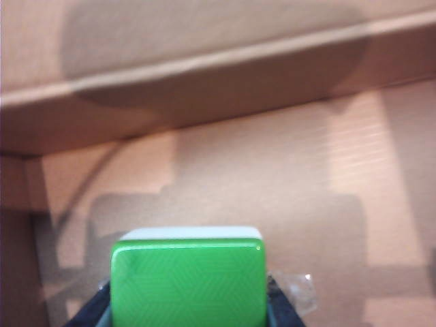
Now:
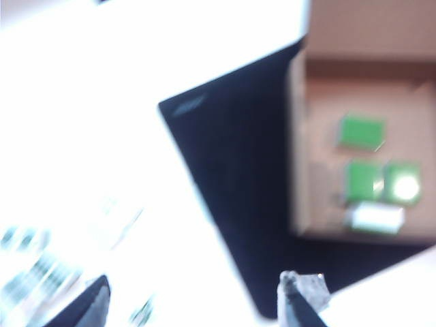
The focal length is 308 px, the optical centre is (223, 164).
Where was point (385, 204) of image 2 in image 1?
out of view
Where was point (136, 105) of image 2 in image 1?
out of view
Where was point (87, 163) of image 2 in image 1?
out of view
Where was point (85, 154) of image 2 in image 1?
out of view
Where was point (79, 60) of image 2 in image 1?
out of view
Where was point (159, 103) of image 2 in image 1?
out of view
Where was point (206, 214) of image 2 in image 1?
out of view
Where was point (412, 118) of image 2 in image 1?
[331, 215]
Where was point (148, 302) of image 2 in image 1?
out of view
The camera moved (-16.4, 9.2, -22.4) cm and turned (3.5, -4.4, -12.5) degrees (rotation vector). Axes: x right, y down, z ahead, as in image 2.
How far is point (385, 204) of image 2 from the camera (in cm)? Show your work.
In image 1: out of view, so can't triangulate
Depth by eye: about 32.0 cm
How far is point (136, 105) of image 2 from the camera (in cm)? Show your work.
In image 1: out of view, so can't triangulate
Depth by eye: about 37.3 cm
